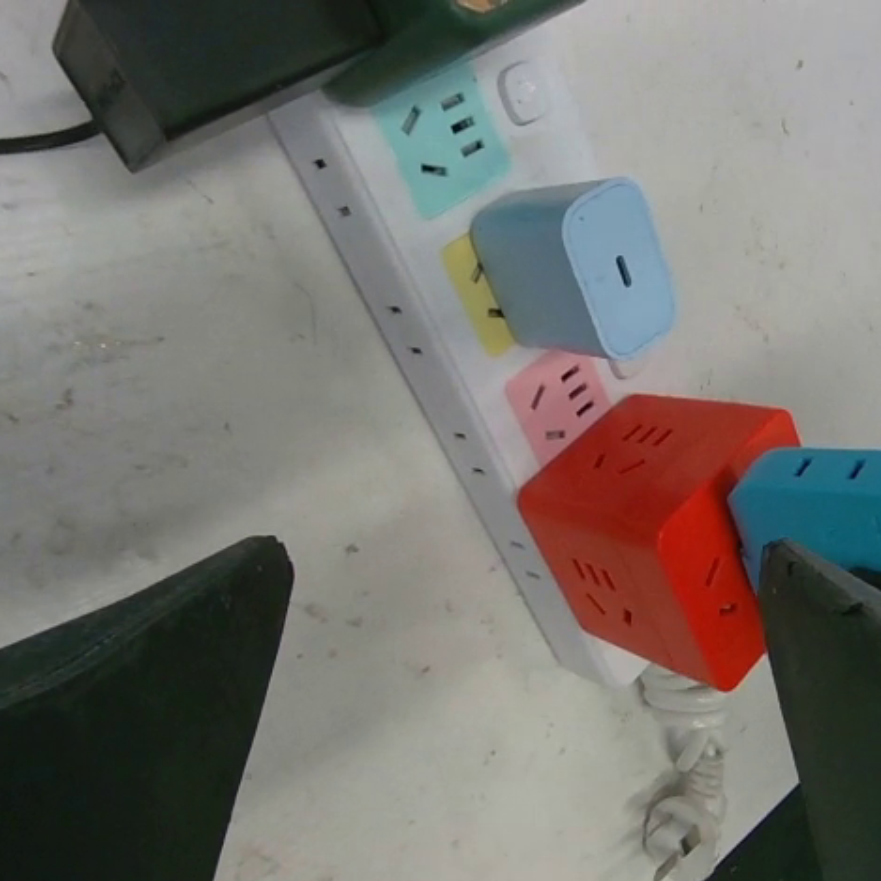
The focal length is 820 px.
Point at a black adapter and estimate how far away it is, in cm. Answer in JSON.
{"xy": [179, 66], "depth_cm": 14.5}
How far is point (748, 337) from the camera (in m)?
0.350
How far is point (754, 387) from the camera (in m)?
0.356
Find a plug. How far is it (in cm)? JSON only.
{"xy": [566, 239], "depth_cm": 18.9}
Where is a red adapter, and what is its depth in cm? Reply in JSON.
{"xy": [626, 498], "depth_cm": 21.3}
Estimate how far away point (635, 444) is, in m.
0.231
